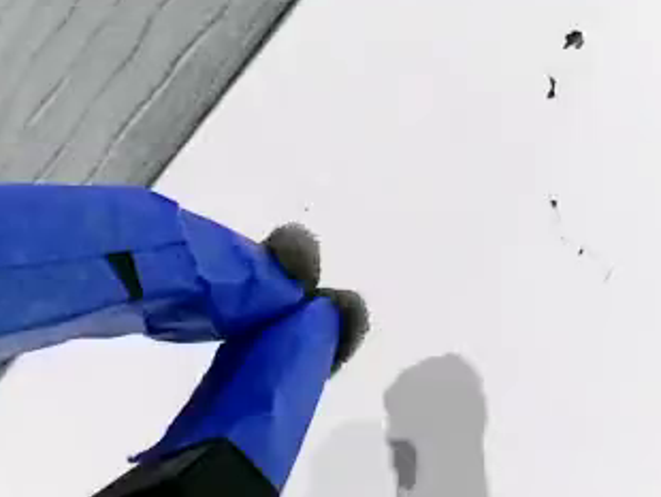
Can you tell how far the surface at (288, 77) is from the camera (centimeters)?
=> 22.0 centimeters
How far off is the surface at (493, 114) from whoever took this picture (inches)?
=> 6.7 inches
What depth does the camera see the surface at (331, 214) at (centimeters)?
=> 19.4 centimeters
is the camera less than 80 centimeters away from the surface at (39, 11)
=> yep
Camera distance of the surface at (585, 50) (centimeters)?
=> 15.9 centimeters
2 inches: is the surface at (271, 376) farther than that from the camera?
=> yep
